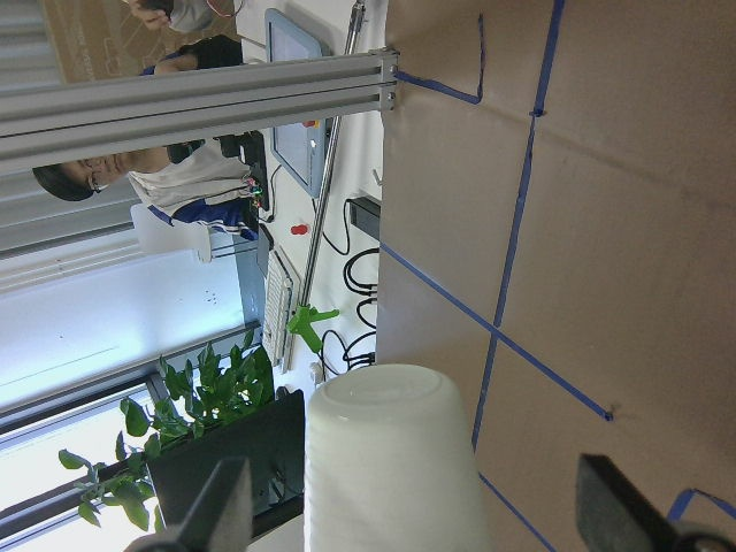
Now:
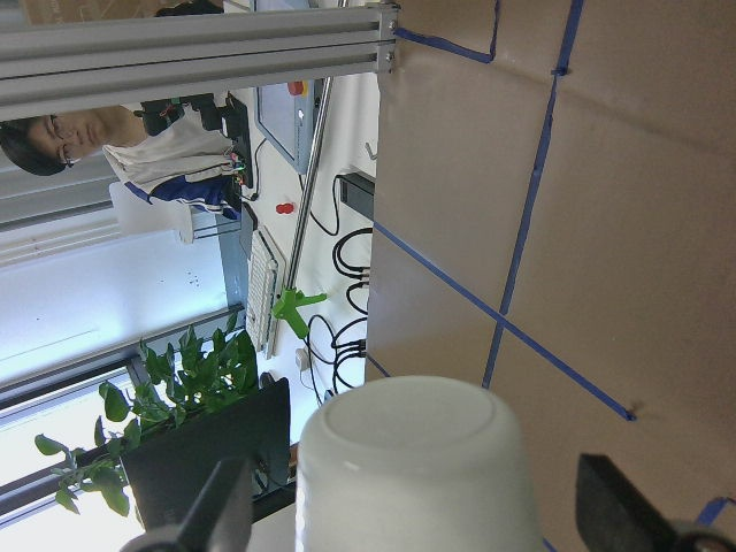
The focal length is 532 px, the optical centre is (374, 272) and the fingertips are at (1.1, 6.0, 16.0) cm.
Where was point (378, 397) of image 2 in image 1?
[366, 377]
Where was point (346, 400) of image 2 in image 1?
[342, 380]
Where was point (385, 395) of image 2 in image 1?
[371, 376]
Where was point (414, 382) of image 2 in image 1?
[393, 367]
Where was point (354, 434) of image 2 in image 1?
[345, 399]
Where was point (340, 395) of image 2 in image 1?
[338, 378]
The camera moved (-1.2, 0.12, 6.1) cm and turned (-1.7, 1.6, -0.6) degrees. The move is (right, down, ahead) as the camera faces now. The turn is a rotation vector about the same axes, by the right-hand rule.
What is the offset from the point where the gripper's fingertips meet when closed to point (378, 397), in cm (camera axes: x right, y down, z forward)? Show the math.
Match in image 1: (366, 377)
Lens distortion: small
With the camera's turn undone = (366, 377) rotated by (1.7, -1.6, 0.6) degrees = (350, 361)
Shift in y = 361 − 397 = -36 px
Pixels from centre = 361 − 272 = 89 px
Depth = (focal length × move down − pixels from centre × move ahead) ÷ shift = (532 × 0.12 − 89 × 6.1) ÷ (-36) = (63.84 − 542.9) ÷ (-36) = -479.06 ÷ (-36) = 13.3 cm
Right of the camera = (x − centre x) × depth ÷ focal length = (378 − 374) × 13.3 ÷ 532 = 0.1 cm
Down from the camera = (y − centre y) × depth ÷ focal length = (397 − 272) × 13.3 ÷ 532 = 3.1 cm
From the fingertips = (right, down, depth) − fingertips = (0.1, 3.1, 13.3) − (1.1, 6.0, 16.0) = (-1.0, -2.9, -2.7) cm
Between the fingers? no
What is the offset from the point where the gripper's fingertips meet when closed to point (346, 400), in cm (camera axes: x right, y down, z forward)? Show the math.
Match in image 1: (342, 380)
Lens distortion: small
With the camera's turn undone = (342, 380) rotated by (1.7, -1.6, 0.6) degrees = (326, 363)
Shift in y = 363 − 400 = -37 px
Pixels from centre = 363 − 272 = 91 px
Depth = (focal length × move down − pixels from centre × move ahead) ÷ shift = (532 × 0.12 − 91 × 6.1) ÷ (-37) = (63.84 − 555.1) ÷ (-37) = -491.26 ÷ (-37) = 13.3 cm
Right of the camera = (x − centre x) × depth ÷ focal length = (346 − 374) × 13.3 ÷ 532 = -0.7 cm
Down from the camera = (y − centre y) × depth ÷ focal length = (400 − 272) × 13.3 ÷ 532 = 3.2 cm
From the fingertips = (right, down, depth) − fingertips = (-0.7, 3.2, 13.3) − (1.1, 6.0, 16.0) = (-1.8, -2.8, -2.7) cm
Between the fingers? no
